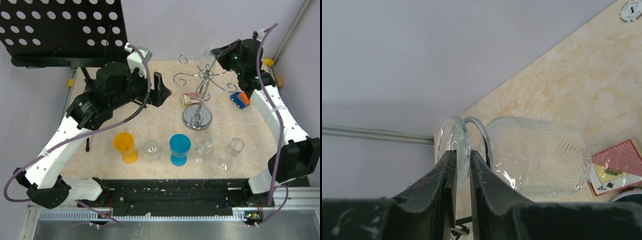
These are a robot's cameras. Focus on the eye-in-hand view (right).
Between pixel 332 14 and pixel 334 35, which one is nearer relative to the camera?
pixel 332 14

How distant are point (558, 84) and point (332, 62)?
50.3 cm

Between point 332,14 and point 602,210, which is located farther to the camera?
point 332,14

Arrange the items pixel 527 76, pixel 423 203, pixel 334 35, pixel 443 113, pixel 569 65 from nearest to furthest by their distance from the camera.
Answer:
pixel 423 203, pixel 334 35, pixel 569 65, pixel 527 76, pixel 443 113

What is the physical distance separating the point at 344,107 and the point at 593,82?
2.177 ft

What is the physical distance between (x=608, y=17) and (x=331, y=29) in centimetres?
52.1

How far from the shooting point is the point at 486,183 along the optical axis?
90mm

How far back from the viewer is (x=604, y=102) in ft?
1.406

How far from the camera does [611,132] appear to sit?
0.410 metres

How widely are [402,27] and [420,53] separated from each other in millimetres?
80

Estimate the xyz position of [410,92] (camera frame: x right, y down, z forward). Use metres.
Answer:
(-0.206, -0.078, 0.649)

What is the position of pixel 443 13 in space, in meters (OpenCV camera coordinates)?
(-0.072, -0.196, 0.420)

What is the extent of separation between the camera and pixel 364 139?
0.832m

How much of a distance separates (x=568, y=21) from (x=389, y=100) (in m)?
0.515

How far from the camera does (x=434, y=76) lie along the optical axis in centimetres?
59.5

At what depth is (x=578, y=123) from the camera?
46.1 centimetres

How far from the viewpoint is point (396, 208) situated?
37 millimetres

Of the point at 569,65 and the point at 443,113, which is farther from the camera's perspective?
the point at 443,113

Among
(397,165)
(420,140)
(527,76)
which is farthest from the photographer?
(420,140)

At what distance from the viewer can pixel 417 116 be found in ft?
2.597

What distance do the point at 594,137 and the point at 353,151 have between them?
30.05 inches

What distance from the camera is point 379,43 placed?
1.520ft

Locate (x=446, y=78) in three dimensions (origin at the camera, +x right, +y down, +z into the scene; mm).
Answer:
(-96, -110, 611)
